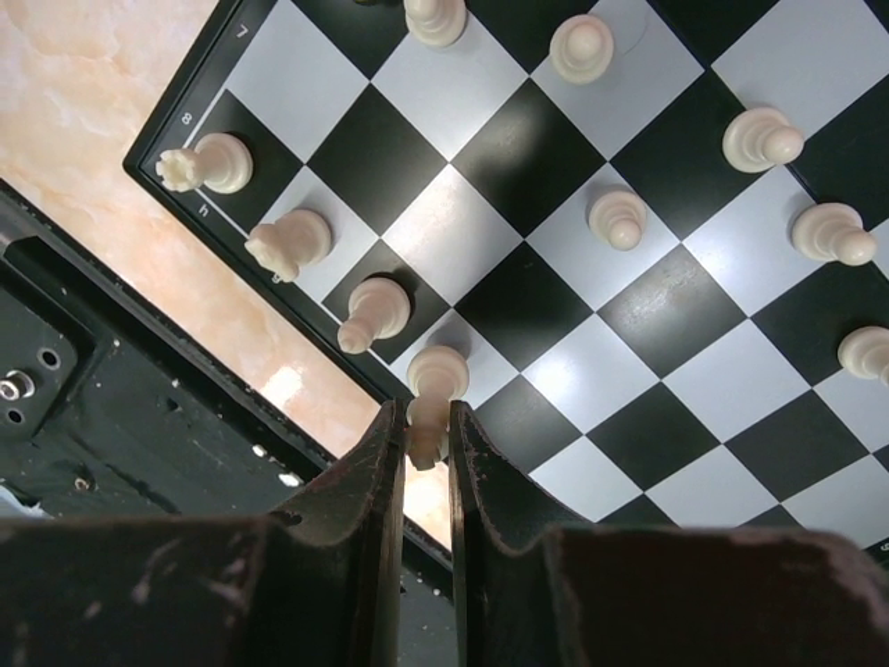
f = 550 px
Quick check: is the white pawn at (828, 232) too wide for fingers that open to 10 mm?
yes
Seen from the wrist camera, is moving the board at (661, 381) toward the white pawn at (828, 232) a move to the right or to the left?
right
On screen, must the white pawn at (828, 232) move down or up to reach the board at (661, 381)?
down
